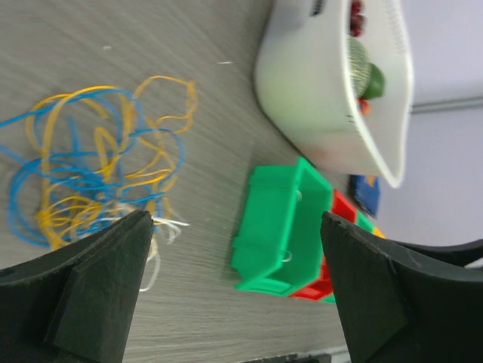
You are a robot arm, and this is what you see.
Question: What's the along-axis gap between the gripper tips and the white basket at 303,72? Give it in meters. Return JSON.
Answer: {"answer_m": 0.250}

Question: does the gripper need to shift left to line up with the white basket at 303,72
Return JSON.
Answer: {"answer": false}

